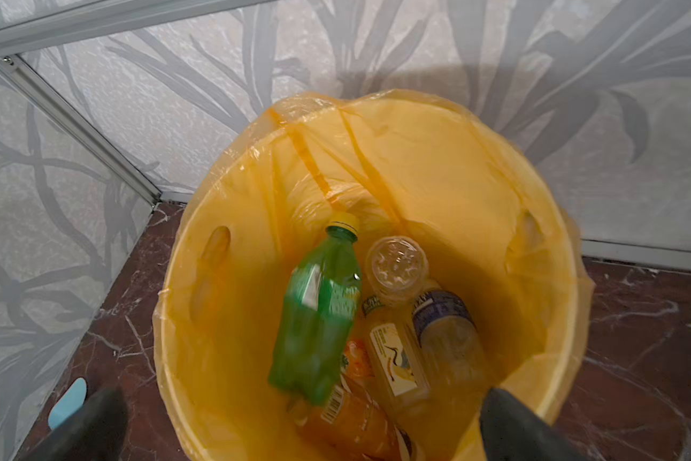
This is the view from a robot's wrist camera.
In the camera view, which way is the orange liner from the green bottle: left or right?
right
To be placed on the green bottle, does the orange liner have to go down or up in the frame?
down
